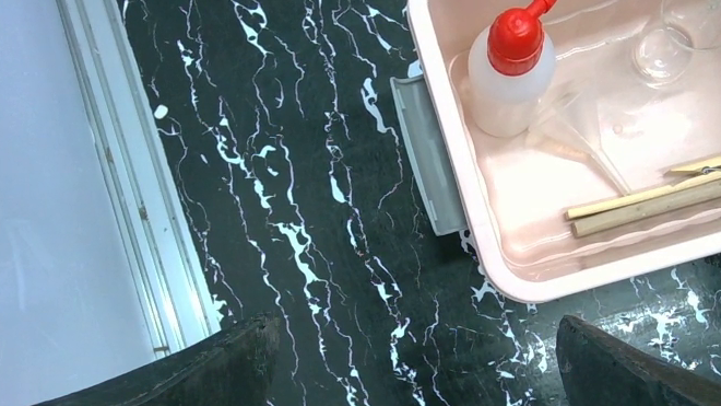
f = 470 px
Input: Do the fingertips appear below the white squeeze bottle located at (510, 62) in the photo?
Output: Yes.
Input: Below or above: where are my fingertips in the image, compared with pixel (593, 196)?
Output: In the image, the fingertips are below pixel (593, 196).
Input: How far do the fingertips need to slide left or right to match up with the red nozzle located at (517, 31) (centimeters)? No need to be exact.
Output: The sideways correction needed to align the end effector with the red nozzle located at (517, 31) is 6 cm to the right.
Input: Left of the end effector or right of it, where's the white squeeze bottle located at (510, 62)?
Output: To center on the white squeeze bottle located at (510, 62), the arm must translate right.
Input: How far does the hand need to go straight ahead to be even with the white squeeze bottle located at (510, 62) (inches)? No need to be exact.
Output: Looking down the gripper's axis, the fingertips are behind the white squeeze bottle located at (510, 62) by 8 in.
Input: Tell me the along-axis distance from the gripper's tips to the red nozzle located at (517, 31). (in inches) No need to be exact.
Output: Counting only the direction the gripper points, the red nozzle located at (517, 31) is ahead of the jaw tips by 8 in.
